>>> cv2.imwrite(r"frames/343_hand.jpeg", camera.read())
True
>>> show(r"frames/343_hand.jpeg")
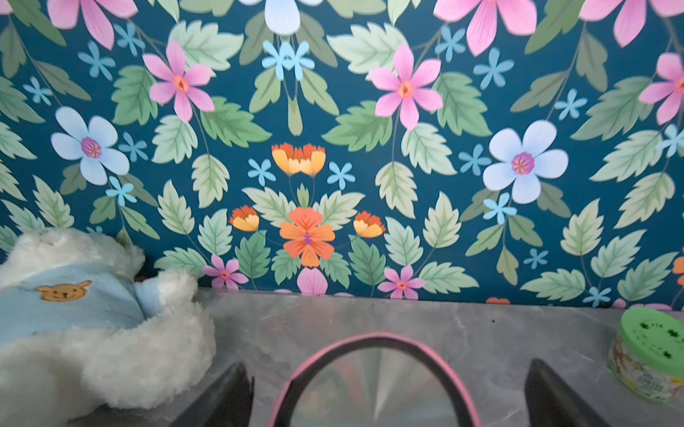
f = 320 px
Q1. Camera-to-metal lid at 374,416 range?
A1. ~94 millimeters.

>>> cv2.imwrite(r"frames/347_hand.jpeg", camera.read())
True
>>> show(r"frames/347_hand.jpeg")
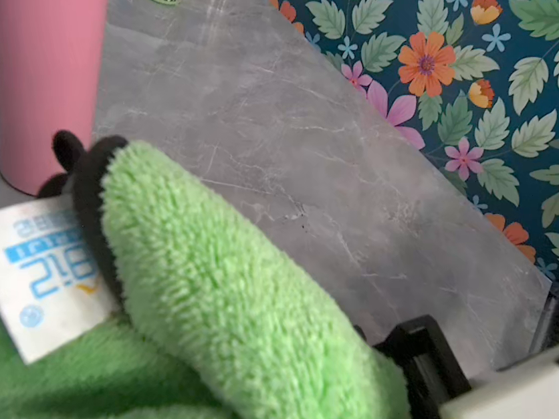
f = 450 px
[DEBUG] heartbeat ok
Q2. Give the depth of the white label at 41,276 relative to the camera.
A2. ~84 millimeters.

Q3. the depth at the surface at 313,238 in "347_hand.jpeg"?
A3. ~452 millimeters.

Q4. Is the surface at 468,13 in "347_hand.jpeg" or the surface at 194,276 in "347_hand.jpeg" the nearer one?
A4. The surface at 194,276 in "347_hand.jpeg".

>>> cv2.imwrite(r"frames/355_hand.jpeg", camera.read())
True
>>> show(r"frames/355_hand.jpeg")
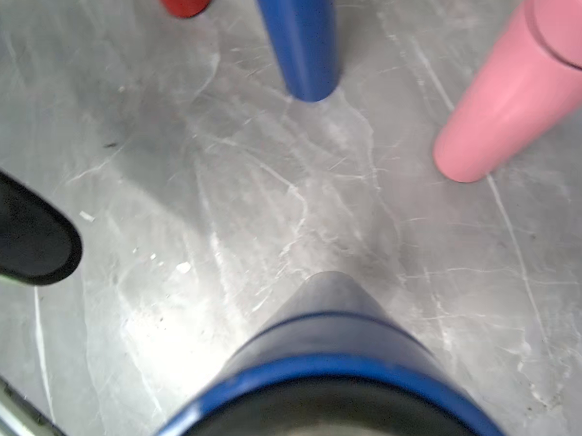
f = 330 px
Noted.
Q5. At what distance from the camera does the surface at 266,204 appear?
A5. ~357 millimeters.

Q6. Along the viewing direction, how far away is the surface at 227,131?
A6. ~379 millimeters.

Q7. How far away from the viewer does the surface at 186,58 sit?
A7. ~404 millimeters.

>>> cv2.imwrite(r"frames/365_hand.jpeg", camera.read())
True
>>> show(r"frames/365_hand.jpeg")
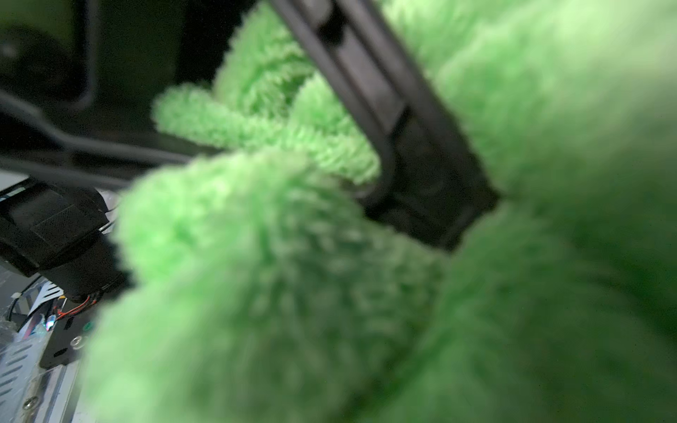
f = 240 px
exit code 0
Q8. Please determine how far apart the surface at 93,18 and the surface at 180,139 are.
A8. ~25 millimeters.

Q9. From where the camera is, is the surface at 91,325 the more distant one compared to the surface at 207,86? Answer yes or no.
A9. Yes.

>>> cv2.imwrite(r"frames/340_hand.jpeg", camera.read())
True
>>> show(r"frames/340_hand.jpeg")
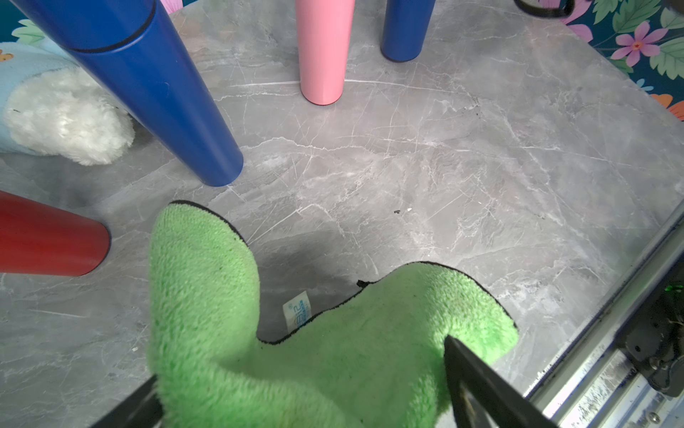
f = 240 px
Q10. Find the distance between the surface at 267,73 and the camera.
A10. ~374 millimeters.

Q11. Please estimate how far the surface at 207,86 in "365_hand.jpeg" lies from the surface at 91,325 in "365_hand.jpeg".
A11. ~336 millimeters.

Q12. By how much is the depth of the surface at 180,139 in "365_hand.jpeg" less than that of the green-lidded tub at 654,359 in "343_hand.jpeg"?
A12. 212 millimeters.

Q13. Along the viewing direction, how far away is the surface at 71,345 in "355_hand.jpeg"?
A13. ~366 millimeters.

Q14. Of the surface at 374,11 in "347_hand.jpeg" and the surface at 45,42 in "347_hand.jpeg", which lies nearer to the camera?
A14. The surface at 45,42 in "347_hand.jpeg".

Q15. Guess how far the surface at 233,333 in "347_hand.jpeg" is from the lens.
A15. ~70 millimeters.

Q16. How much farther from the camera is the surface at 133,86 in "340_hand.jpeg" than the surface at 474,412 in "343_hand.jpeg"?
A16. 68 millimeters.

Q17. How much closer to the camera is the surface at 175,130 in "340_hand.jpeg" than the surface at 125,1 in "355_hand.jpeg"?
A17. 220 millimeters.

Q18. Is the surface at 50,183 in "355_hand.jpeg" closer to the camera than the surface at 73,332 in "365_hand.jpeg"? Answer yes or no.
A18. No.

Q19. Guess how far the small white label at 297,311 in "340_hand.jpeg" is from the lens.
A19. ~282 millimeters.

